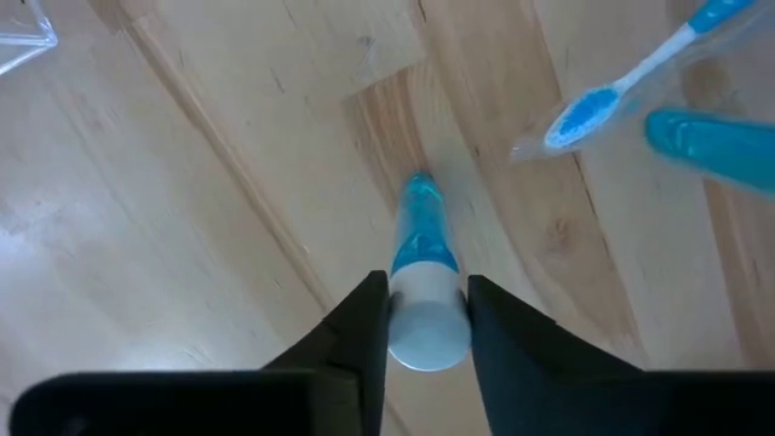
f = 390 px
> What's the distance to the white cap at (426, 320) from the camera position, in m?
Roughly 0.092m from the viewpoint.
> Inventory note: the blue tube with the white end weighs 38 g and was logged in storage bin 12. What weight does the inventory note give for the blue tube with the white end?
38 g
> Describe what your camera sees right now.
You are looking down at a light wooden surface, with a blue tube-like item that has a white end between your black gripper fingers. At the upper right are a blue and white brush-like item in clear wrapping and another blue object. Part of a clear plastic item shows in the top left corner.
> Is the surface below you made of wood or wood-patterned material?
Yes, it has wood grain.
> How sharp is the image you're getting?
It is somewhat soft and blurry, though the main objects are still clear enough to make out.
